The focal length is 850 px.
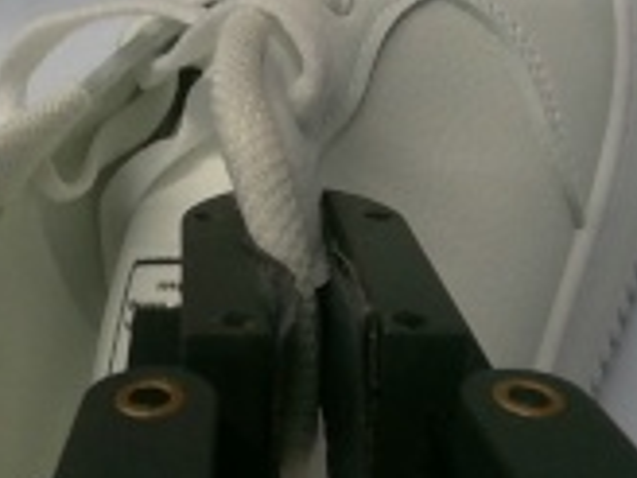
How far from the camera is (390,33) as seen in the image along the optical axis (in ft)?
0.512

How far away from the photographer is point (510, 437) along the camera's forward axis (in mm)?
69

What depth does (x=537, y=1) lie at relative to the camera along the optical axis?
17.0cm

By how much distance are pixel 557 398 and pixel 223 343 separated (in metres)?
0.029

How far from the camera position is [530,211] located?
15.6 centimetres

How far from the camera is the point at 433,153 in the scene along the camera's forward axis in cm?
15.1

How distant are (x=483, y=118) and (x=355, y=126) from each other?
0.027 m

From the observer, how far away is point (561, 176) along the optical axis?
0.529 feet

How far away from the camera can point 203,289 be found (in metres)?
0.087

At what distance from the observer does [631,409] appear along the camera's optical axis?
177 millimetres

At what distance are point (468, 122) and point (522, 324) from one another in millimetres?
37

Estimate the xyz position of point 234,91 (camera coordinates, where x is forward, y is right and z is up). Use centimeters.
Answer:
(10.6, -1.1, 1.9)

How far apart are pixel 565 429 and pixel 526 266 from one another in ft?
0.277

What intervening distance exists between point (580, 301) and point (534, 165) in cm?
2.6

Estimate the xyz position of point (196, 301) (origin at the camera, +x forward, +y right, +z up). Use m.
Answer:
(0.084, -0.012, -0.006)

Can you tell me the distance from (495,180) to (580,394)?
0.271 feet

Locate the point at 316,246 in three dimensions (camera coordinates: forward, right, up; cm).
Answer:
(10.0, -0.1, -0.1)

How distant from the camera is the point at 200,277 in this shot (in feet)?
0.292
